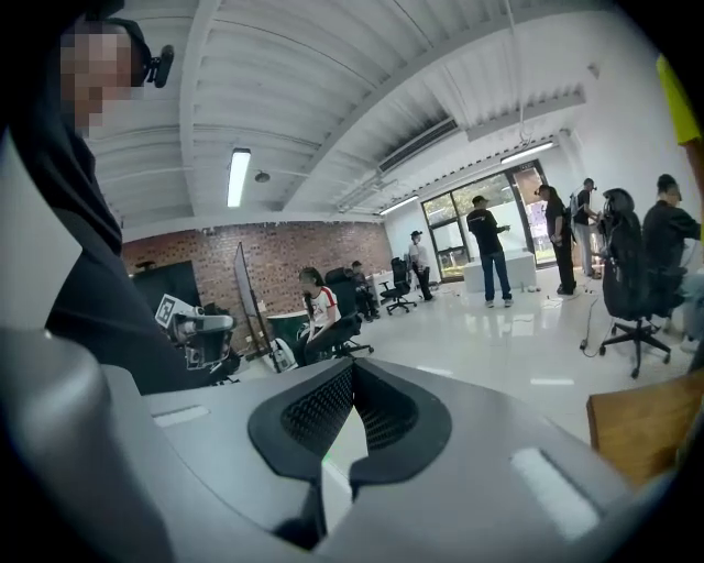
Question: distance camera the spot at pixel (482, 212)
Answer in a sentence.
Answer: I'd estimate 1.98 m.

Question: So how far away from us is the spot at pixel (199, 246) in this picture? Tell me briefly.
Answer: About 2.18 m from the camera.

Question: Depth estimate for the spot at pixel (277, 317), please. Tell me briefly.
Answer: 2.56 m or so.

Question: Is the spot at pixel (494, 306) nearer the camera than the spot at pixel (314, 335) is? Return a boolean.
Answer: False

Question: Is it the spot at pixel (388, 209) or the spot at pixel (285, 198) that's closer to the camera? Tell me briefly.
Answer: the spot at pixel (285, 198)

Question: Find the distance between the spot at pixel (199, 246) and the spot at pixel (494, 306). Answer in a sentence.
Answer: It comes to 4.87 m.

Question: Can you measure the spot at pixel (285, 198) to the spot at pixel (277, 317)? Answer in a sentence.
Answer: They're about 2.33 m apart.

